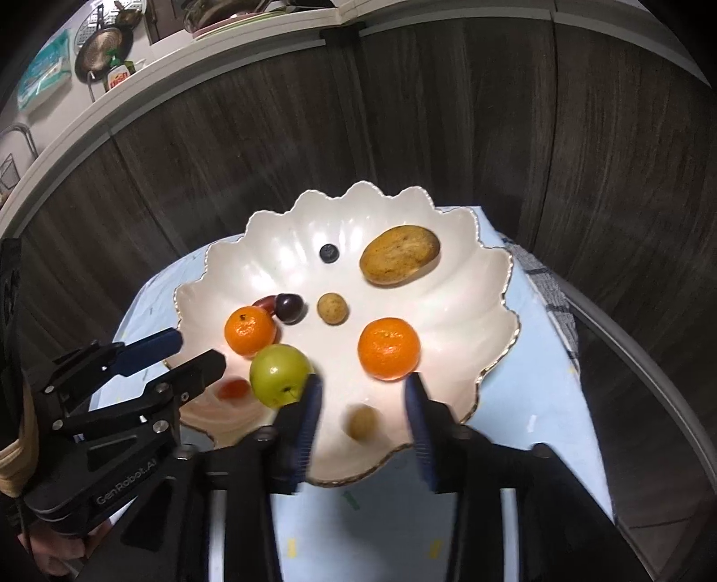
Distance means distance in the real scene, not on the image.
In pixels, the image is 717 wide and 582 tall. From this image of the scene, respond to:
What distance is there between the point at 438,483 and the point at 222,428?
151 millimetres

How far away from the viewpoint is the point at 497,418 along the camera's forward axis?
0.170 m

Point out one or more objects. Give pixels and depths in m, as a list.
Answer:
- round brown fruit (362, 423): 0.181 m
- green apple (278, 372): 0.175 m
- small red fruit (233, 388): 0.201 m
- white scalloped plate (278, 220): 0.290 m
- checked cloth (551, 291): 0.230 m

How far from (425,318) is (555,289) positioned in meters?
0.146

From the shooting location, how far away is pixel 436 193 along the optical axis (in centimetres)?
43.3

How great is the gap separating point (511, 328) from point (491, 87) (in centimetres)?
28.3

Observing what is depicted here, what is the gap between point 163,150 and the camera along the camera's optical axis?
0.306 meters

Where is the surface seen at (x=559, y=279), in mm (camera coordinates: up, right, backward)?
(38, 258, -294)

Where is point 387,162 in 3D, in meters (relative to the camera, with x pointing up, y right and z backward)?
(0.294, 0.049, -0.502)

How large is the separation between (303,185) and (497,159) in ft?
1.190

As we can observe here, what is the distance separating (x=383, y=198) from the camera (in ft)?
0.895

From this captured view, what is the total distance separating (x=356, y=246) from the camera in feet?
0.959

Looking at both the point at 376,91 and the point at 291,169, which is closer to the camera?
the point at 376,91

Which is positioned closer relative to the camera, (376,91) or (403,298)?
(403,298)

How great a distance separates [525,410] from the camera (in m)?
0.167

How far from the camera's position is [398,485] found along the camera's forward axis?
0.156m

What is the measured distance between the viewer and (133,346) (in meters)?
0.125
